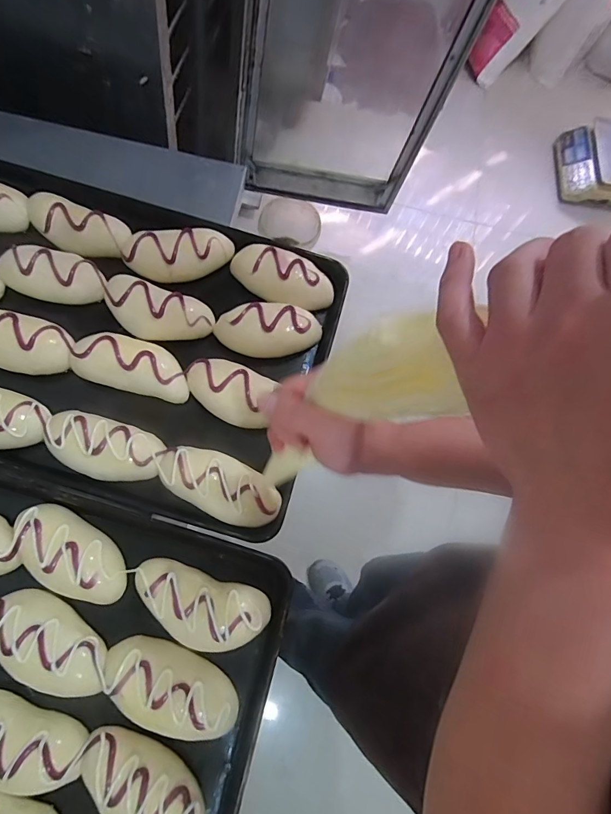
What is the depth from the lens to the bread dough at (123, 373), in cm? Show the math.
Edge pixels: (71, 348), (186, 380)
Actual size parallel to the image plane ≈ 15.0 cm
Size in the image = √((186 − 71)² + (380 − 348)²) = 119 px
Focal length ≈ 430 px
Depth = focal length × actual size / size in the image = 430 × 15.0 / 119 = 54.2 cm
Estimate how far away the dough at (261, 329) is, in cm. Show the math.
Edge pixels: (213, 329), (322, 329)
Actual size parallel to the image plane ≈ 14.5 cm
Size in the image = 322 − 213 = 109 px
Depth = focal length × actual size / size in the image = 430 × 14.5 / 109 = 57.2 cm
